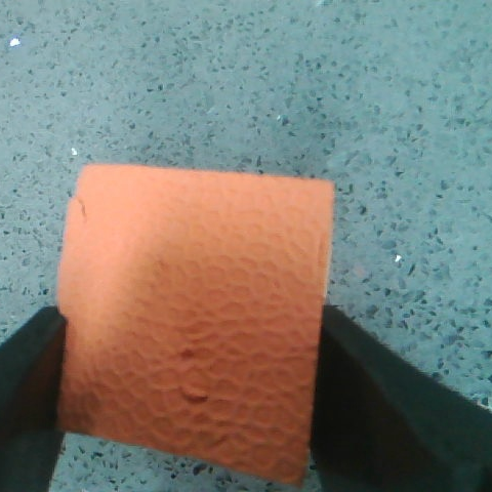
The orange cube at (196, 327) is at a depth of 10 cm.
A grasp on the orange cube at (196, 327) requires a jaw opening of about 5 cm.
